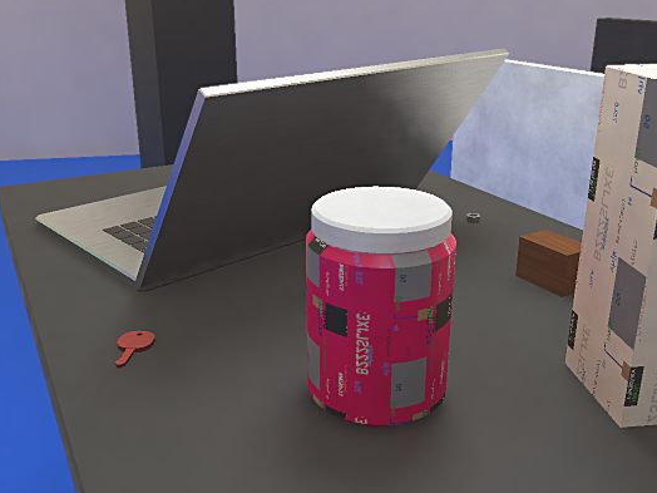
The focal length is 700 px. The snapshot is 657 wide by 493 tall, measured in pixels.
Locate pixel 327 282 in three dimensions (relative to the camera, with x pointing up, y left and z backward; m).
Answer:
(-0.020, 0.000, -0.382)

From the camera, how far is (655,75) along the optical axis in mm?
362

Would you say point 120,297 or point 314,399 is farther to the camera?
point 120,297

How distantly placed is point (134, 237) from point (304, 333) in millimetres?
231

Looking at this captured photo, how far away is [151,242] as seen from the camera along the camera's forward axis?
534mm

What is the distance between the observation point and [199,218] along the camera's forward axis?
541 millimetres

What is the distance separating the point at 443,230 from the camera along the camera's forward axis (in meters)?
0.378

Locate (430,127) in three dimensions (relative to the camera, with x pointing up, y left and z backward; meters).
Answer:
(0.112, -0.096, -0.662)

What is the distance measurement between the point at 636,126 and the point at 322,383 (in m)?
0.222

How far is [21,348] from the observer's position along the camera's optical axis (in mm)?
1836

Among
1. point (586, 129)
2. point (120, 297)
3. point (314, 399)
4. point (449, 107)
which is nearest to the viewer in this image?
point (314, 399)

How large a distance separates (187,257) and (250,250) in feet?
0.247

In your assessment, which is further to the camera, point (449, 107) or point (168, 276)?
point (449, 107)

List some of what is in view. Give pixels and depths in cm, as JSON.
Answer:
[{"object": "block", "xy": [549, 261], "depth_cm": 57.3}, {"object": "jar", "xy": [379, 304], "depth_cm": 37.3}, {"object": "laptop", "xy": [276, 164], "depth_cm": 54.6}]

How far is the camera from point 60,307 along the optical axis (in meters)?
0.549

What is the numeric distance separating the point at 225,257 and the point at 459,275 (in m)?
0.205

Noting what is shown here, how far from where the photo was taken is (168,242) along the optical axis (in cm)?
54.0

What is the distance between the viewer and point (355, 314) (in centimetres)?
37.8
